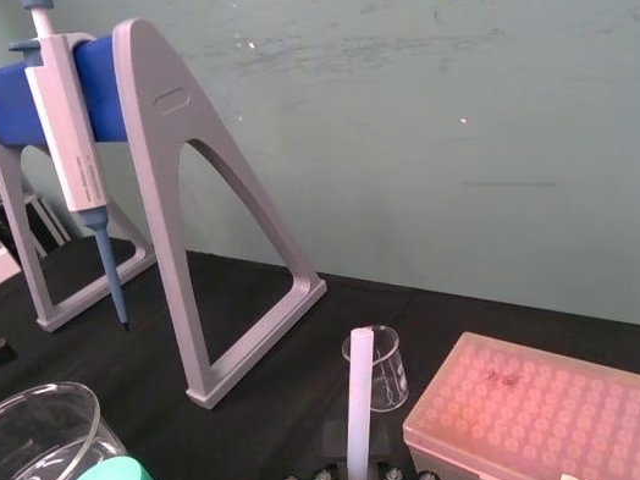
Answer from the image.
Any idea how far the spot at (426, 403) is from the spot at (617, 80) in millimeters?
415
Camera-to-spot at (7, 431) range in millimeters?
257
In terms of distance from the camera, does the spot at (426, 403) exceed the spot at (332, 88)?
No.
As seen in the photo, which lies farther from the camera: the spot at (519, 413) or the spot at (558, 58)?
spot at (558, 58)
the depth at the spot at (481, 56) in millimeters?
551
